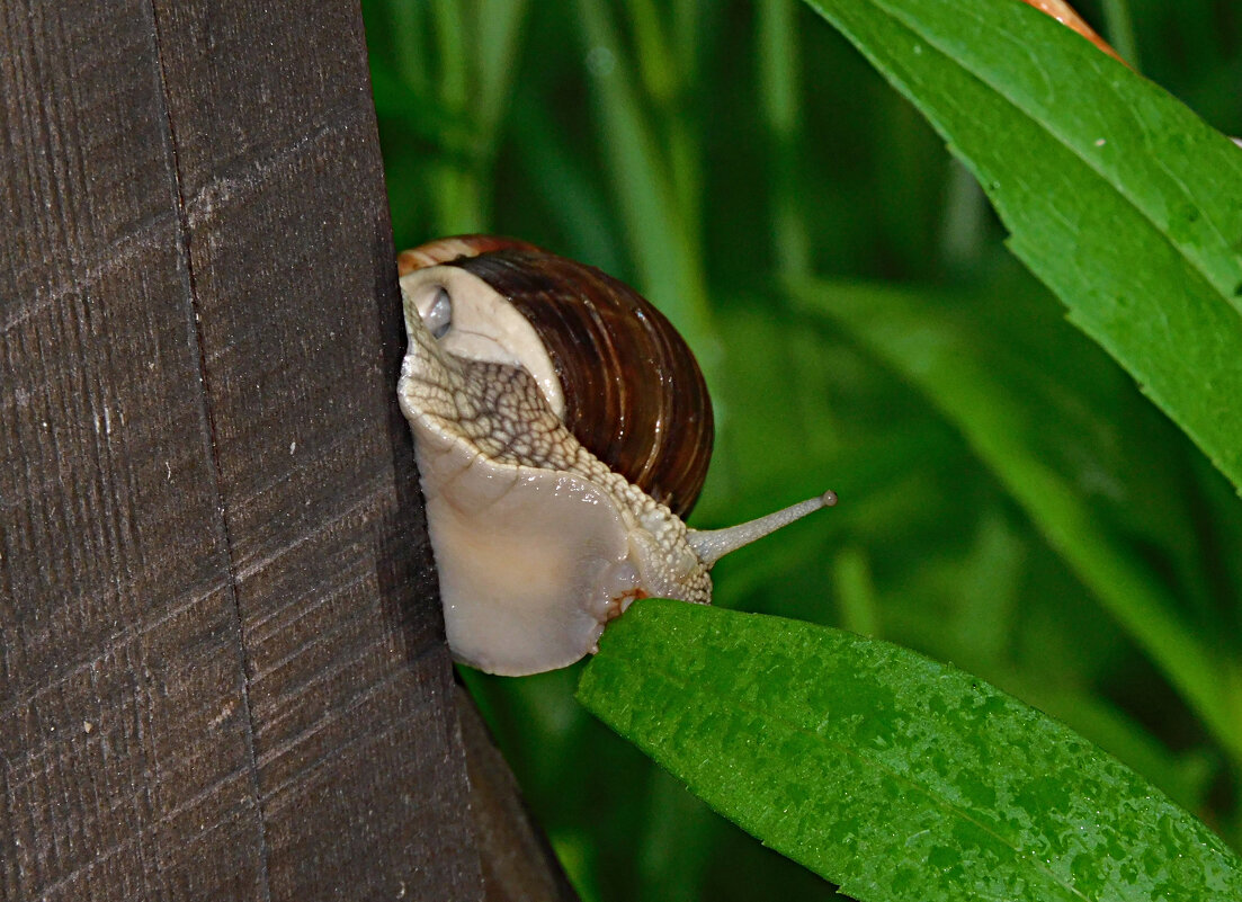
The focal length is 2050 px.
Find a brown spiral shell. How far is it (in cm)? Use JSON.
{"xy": [601, 362], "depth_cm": 21.1}
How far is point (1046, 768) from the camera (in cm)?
17.1
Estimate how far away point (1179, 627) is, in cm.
27.5
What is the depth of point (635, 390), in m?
0.212
